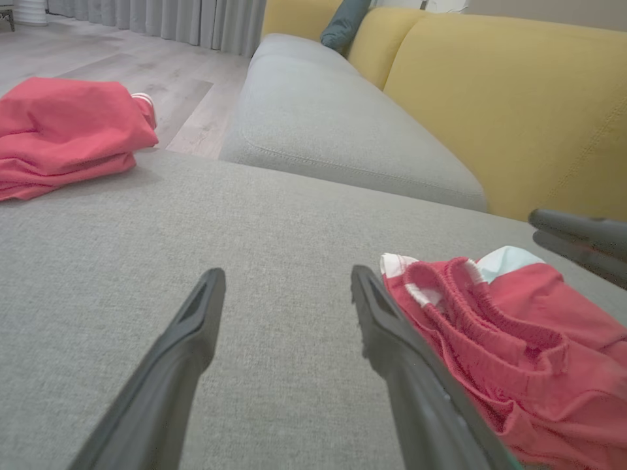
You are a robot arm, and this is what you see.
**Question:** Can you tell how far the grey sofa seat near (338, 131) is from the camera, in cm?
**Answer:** 66.8 cm

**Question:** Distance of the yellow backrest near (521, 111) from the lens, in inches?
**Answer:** 28.4 in

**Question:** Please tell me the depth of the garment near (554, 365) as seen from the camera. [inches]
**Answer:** 7.6 in

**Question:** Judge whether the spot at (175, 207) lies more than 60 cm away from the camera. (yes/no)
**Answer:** no

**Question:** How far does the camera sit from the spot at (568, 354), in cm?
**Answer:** 21.1 cm

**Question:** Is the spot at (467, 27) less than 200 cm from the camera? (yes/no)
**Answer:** yes

